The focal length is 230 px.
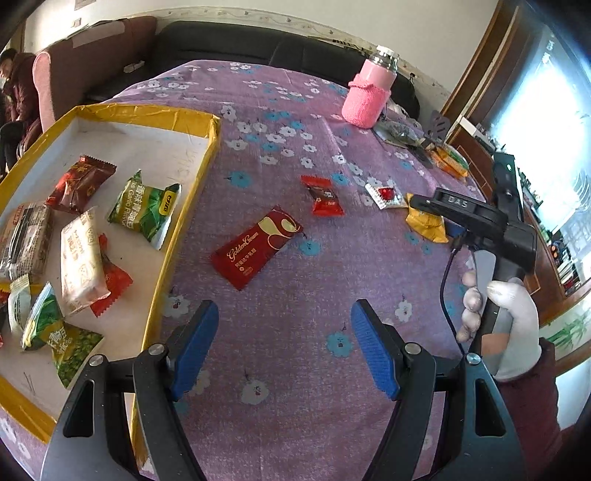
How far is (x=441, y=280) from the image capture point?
23.4cm

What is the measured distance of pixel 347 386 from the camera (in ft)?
0.463

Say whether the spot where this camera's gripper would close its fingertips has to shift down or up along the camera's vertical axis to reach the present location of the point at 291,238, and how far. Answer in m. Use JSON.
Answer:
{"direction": "up", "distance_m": 0.039}

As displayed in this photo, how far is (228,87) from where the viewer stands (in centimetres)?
37.2

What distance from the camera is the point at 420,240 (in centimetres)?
26.2

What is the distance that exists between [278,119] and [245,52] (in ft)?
4.013

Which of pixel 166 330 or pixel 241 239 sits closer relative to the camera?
pixel 166 330

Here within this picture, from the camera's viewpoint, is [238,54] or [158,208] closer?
[158,208]

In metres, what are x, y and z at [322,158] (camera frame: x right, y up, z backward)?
(0.052, 0.114, -0.292)

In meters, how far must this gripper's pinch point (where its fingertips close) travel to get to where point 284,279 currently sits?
0.050

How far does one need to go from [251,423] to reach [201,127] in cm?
28.1

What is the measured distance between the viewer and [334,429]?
4.66 inches

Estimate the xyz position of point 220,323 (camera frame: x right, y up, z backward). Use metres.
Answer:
(-0.044, -0.056, -0.147)

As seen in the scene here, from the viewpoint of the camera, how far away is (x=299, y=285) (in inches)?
7.12

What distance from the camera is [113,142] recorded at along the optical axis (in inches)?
7.76

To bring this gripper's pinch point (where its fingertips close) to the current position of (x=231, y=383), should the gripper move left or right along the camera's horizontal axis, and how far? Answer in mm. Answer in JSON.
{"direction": "left", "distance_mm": 34}

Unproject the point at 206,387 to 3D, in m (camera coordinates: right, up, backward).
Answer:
(-0.050, -0.092, -0.118)

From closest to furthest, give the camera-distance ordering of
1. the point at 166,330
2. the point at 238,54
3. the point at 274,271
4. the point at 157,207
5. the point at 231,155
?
the point at 166,330
the point at 157,207
the point at 274,271
the point at 231,155
the point at 238,54

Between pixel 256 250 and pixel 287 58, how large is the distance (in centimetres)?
142.3

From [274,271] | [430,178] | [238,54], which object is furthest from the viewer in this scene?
[238,54]

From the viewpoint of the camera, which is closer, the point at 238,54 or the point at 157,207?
the point at 157,207

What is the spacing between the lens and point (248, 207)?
0.211 m

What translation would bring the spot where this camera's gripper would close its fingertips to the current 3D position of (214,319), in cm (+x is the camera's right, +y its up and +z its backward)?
(-3.4, -0.3, 2.6)

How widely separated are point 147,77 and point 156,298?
4.919 ft

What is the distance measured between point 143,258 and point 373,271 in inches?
8.09

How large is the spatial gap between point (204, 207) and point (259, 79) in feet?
1.447

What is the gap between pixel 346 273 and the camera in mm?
200
